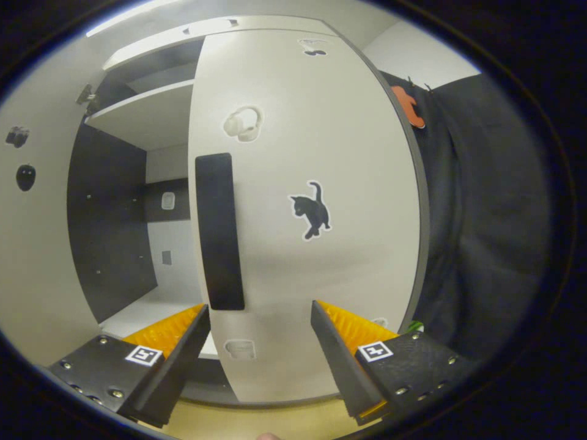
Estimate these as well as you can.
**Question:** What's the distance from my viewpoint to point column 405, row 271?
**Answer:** Approximately 20.2 centimetres.

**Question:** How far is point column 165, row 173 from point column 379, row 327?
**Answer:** Straight line: 61.1 centimetres.

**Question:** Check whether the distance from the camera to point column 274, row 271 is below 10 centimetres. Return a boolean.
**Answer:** False

